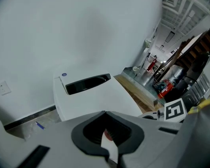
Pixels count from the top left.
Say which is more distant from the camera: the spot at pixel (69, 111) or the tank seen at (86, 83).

the tank seen at (86, 83)

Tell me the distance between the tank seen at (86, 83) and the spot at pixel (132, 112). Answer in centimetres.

30.0 cm

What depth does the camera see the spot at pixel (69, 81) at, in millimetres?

220 mm

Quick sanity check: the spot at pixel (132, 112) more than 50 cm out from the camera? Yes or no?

no

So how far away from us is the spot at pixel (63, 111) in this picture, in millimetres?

161 mm

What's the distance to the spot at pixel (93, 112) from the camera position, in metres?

0.211 m

